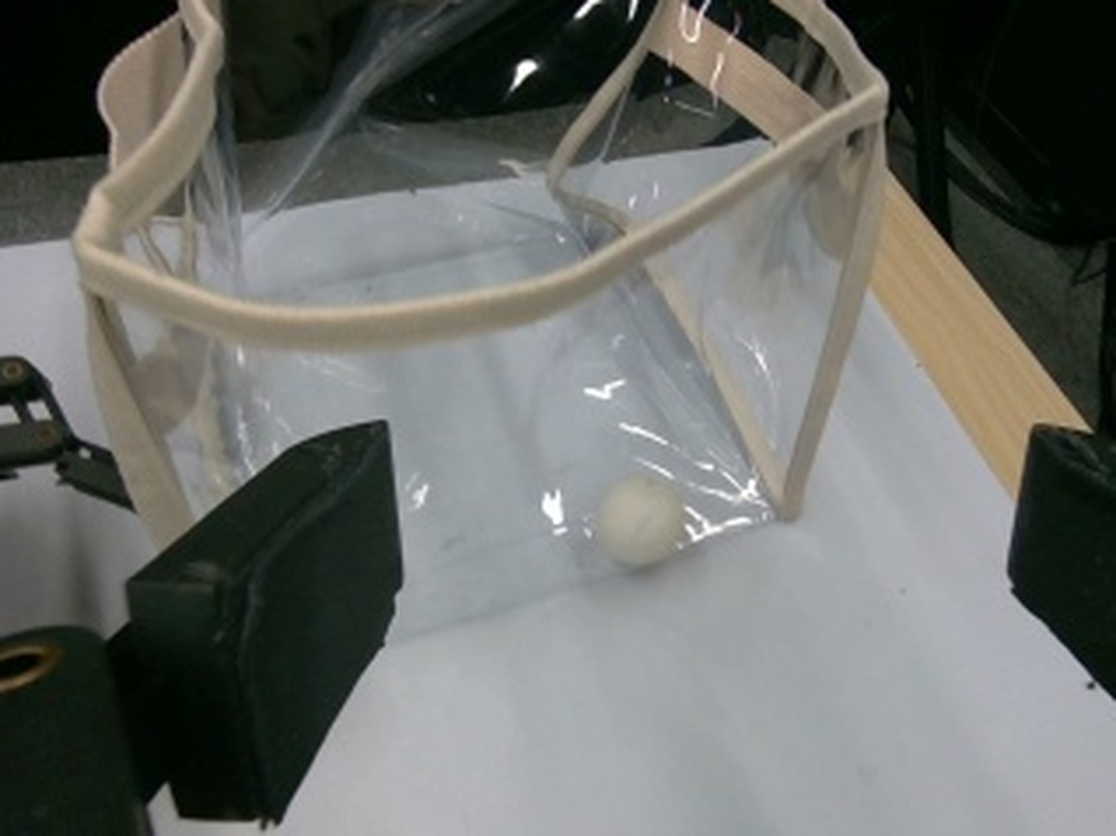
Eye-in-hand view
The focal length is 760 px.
> how far between the white ball at (641,512) and the bag at (547,281)
(A) 0.94 meters
(B) 0.45 meters
(C) 0.22 meters
(D) 1.96 meters
(C) 0.22 meters
> Do you know how wide the white ball is?
(A) 0.02 meters
(B) 0.03 meters
(C) 0.06 meters
(D) 0.04 meters
(D) 0.04 meters
